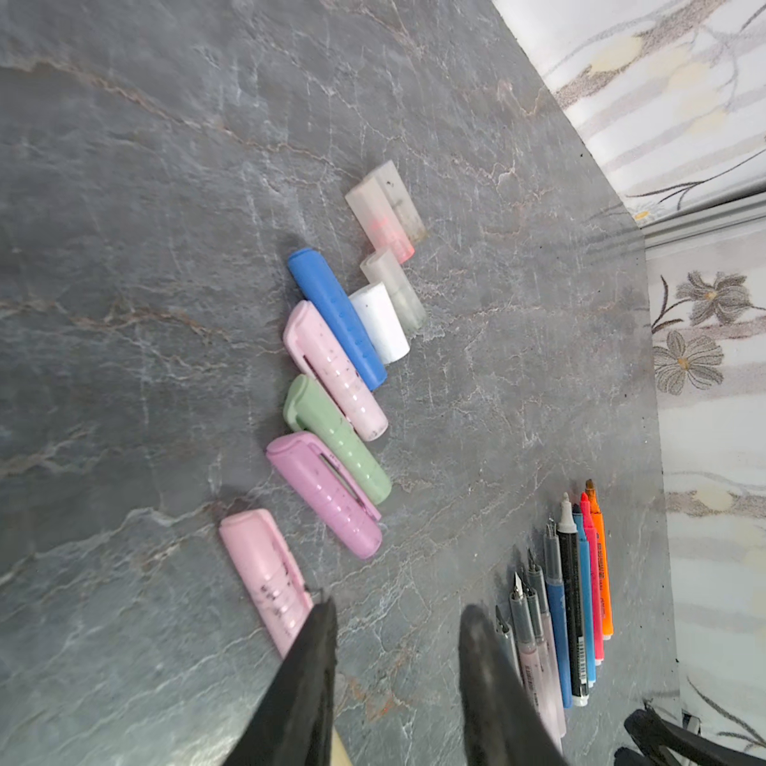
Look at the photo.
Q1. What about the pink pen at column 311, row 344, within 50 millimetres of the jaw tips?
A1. no

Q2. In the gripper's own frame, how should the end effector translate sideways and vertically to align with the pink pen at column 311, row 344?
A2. left by 30 millimetres, up by 29 millimetres

